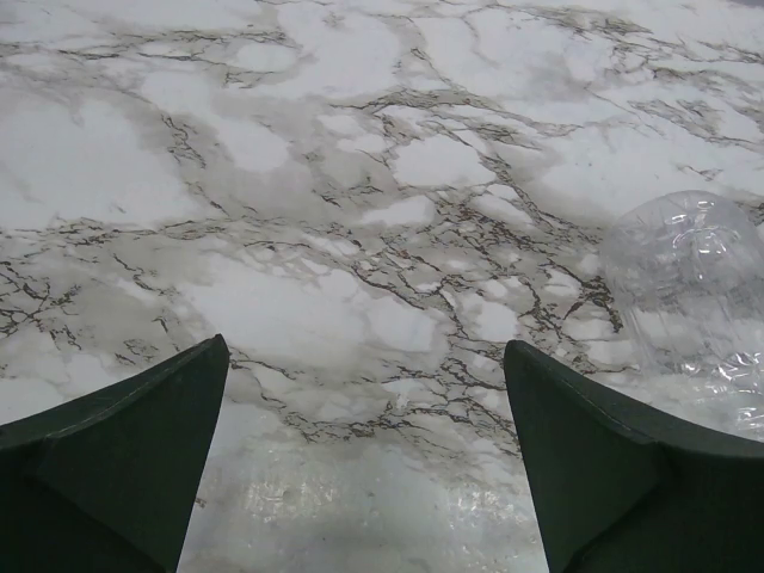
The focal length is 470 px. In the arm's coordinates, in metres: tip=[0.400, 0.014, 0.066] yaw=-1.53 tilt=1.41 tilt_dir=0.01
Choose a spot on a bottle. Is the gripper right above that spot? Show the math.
Bottle: pixel (683, 257)
Spot straight below the gripper: (349, 401)
Gap right in the picture ~ 0.185 m
Gap up in the picture ~ 0.090 m
Picture right, in the arm's axes = (cos(yaw), sin(yaw)) = (cos(-1.53), sin(-1.53)) = (0.041, -0.999)
Picture up, in the arm's axes = (-sin(yaw), cos(yaw)) = (0.999, 0.041)
Move = gap right * picture right + gap up * picture up = 0.185 * (0.041, -0.999) + 0.090 * (0.999, 0.041) = (0.097, -0.181) m
New position = tip + move = (0.400, 0.014) + (0.097, -0.181) = (0.497, -0.167) m
Length of the move = sqrt(0.097**2 + (-0.181)**2) = 0.205 m
Lined up (within 0.02 m)? 0.205 >= 0.02, so no
